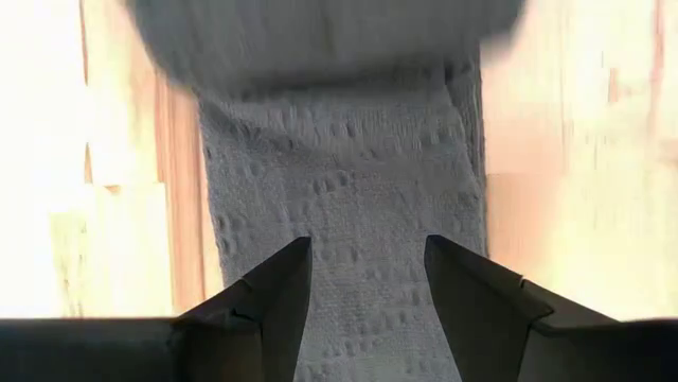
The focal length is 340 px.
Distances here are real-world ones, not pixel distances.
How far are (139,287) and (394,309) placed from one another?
12.7 centimetres

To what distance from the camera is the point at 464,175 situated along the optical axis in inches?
5.66

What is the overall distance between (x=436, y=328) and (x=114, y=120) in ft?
0.594

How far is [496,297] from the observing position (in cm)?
6.8

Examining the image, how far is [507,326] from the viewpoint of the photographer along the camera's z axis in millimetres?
65

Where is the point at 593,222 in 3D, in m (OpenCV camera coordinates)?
(0.105, 0.012, 0.141)

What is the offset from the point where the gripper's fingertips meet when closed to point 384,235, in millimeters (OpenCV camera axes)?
(8, -1, 39)

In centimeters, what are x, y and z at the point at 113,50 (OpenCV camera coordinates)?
(-11.0, -6.9, 16.4)

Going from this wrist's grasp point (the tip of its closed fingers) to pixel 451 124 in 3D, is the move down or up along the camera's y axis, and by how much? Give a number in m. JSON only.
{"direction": "up", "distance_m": 0.048}

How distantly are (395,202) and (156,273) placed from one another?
12.3cm

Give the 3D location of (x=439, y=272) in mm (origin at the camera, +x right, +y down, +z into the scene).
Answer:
(27, 21, 94)

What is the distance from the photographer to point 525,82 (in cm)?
14.1

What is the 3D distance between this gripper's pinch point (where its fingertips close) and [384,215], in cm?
4.0

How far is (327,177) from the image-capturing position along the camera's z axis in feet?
0.488

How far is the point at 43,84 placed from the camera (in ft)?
0.559

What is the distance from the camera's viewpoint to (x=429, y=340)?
15.2 cm

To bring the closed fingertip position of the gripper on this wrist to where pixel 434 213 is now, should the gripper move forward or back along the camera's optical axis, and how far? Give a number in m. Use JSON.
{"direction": "forward", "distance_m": 0.036}

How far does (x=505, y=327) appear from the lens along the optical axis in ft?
0.213

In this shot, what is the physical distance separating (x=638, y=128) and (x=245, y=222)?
0.168m

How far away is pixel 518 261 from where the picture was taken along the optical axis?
0.147 m

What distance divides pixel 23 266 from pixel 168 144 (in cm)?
10.7

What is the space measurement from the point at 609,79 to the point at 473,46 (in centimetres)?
5.6
